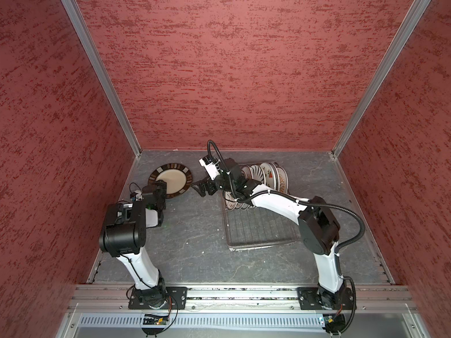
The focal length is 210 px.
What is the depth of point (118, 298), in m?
0.762
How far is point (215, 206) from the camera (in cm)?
100.1
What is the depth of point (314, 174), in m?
1.147
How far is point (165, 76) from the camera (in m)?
0.930
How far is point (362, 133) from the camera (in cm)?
106.0
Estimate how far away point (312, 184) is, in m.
1.102
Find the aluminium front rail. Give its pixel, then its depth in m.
(208, 305), 0.738 m
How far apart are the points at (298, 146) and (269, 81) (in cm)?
47.3
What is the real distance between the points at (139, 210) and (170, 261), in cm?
39.7
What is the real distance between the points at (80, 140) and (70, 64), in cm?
27.2
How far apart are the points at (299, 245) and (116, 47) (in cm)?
111.4
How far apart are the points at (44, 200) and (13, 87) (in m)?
0.323
